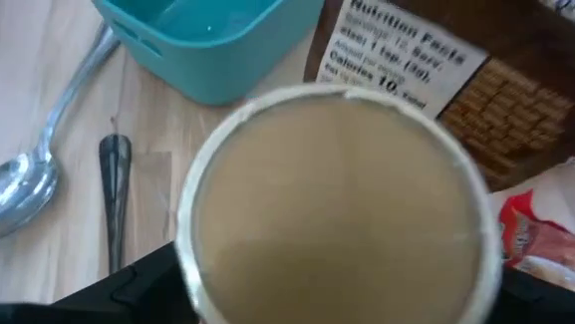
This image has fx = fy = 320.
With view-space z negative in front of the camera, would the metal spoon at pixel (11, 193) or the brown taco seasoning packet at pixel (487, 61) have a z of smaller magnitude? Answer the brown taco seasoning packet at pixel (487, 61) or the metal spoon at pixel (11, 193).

the brown taco seasoning packet

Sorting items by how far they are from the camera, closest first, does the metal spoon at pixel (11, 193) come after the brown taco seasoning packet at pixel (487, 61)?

yes

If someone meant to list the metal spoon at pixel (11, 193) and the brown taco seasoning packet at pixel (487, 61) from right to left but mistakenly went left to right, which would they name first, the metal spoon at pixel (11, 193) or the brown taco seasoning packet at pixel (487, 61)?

the metal spoon

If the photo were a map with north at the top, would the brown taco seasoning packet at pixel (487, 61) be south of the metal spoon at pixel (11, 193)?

no

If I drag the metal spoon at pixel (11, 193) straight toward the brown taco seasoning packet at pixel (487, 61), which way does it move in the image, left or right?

right

